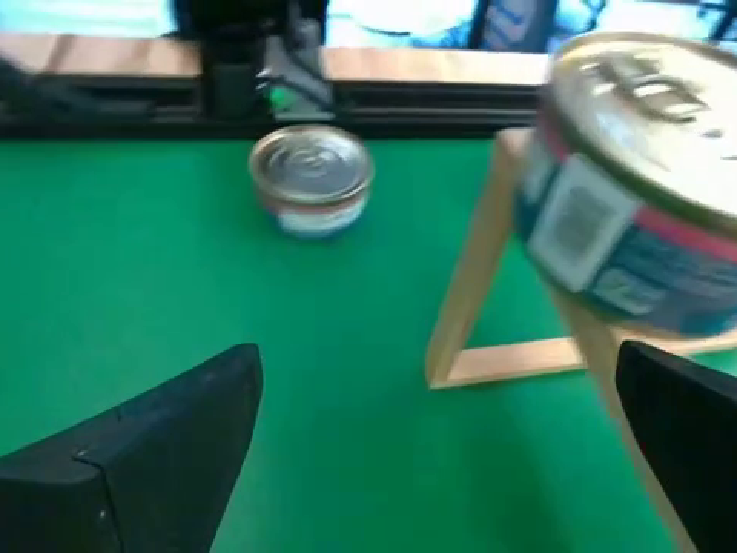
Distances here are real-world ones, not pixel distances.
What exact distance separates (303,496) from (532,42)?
2.714 metres

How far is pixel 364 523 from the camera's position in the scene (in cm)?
25.0

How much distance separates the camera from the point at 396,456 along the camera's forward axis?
273mm

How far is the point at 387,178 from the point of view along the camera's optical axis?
0.427m

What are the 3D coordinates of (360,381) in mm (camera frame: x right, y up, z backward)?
(-5, -63, -300)

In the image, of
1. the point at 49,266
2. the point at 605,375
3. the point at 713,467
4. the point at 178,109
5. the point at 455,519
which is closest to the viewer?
the point at 713,467

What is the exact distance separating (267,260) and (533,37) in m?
2.578

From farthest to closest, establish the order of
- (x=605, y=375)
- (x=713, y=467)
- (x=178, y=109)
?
1. (x=178, y=109)
2. (x=605, y=375)
3. (x=713, y=467)

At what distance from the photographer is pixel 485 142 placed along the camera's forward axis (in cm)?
48.2

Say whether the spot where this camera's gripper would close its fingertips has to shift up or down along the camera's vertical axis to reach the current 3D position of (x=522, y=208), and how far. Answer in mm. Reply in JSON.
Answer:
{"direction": "up", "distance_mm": 39}

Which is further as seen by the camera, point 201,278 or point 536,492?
point 201,278

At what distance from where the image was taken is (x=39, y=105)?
39.0cm

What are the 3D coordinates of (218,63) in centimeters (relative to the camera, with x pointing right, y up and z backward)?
(-11.6, 16.4, -39.1)

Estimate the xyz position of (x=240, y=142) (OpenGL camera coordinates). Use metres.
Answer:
(-0.110, 0.116, -0.436)

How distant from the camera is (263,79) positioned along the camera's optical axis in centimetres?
41.8

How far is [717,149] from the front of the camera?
11.5 cm

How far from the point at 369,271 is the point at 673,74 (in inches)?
9.56

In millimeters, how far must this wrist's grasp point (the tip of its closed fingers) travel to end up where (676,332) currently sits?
67

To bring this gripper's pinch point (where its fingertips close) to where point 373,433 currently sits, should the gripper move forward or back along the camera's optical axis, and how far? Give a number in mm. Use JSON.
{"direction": "forward", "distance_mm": 172}

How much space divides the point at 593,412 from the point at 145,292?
0.292 m

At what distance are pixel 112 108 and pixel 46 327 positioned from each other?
0.201 meters

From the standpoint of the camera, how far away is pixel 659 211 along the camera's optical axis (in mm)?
106

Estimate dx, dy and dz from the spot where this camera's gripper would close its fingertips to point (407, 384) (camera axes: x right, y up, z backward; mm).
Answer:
(8, -47, -193)

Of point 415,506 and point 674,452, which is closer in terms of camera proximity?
point 674,452

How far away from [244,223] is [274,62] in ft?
0.495

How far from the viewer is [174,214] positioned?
0.371 meters

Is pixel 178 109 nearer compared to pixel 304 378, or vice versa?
pixel 304 378
